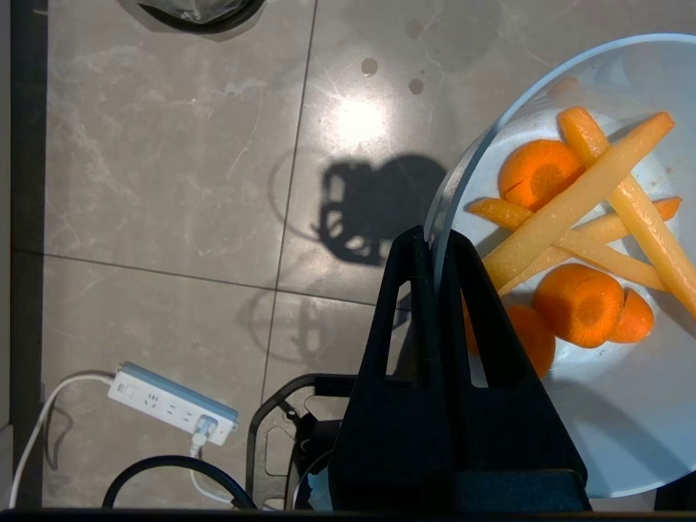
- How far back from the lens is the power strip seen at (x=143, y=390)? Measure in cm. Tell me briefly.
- The distance between the lens and the power strip seen at (x=143, y=390) is 77.7 cm.
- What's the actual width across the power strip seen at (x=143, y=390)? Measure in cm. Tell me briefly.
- The power strip seen at (x=143, y=390) has a width of 6.4 cm.
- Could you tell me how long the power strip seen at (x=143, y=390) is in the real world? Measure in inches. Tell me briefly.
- The maximum extent of the power strip seen at (x=143, y=390) is roughly 8.4 in.
